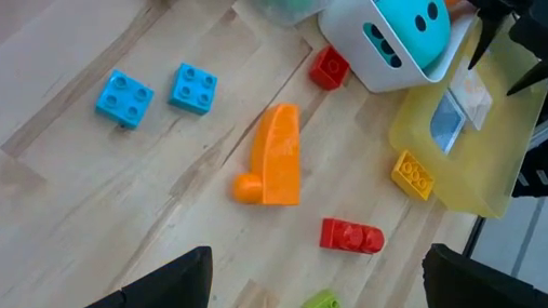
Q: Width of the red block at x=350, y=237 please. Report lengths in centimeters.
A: 2.9 centimeters
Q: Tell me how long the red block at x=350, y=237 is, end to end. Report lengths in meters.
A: 0.069 meters
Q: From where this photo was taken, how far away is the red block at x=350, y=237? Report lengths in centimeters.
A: 35.7 centimeters
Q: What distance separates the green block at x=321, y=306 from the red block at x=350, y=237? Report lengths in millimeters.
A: 76 millimeters
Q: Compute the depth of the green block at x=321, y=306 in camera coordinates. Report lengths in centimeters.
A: 35.6 centimeters
